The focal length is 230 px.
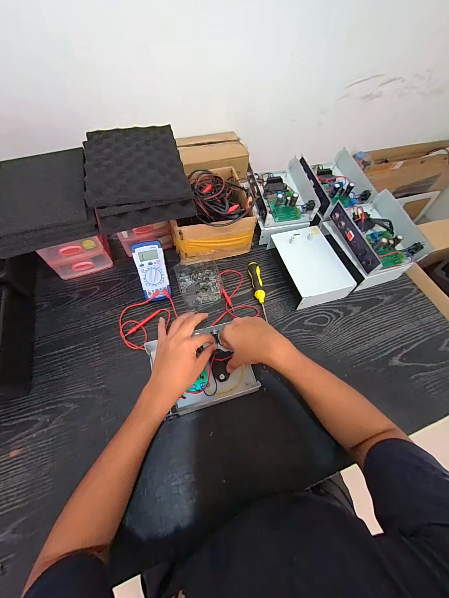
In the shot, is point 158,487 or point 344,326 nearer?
point 158,487

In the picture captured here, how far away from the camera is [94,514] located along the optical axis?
30.9 centimetres

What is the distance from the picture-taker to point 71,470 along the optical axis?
414mm

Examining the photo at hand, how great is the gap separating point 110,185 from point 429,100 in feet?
5.333

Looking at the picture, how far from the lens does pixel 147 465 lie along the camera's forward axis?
414mm

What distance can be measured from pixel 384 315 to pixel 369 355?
123 mm

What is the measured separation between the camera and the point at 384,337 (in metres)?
0.559

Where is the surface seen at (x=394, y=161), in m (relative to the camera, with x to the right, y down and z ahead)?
(0.976, -0.794, 1.344)

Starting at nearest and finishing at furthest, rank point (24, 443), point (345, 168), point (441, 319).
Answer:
point (24, 443)
point (441, 319)
point (345, 168)

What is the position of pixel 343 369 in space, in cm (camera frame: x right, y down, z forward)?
(26.6, 15.8, 52.4)

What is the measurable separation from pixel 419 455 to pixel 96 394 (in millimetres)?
550

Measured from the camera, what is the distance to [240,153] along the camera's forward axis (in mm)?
908

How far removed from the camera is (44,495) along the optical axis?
1.316ft

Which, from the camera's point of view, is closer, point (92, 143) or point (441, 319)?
point (92, 143)

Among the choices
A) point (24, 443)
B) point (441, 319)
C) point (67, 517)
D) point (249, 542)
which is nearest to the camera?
point (67, 517)

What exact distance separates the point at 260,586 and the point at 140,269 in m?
0.588

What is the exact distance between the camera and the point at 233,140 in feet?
3.192

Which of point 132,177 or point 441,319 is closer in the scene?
point 132,177

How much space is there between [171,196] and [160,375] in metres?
0.350

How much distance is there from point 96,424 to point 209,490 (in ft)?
0.796

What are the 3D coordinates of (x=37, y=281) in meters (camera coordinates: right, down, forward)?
(-0.494, -0.046, 0.618)

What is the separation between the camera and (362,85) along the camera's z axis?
3.525 ft

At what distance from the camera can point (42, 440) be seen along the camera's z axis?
1.433 feet
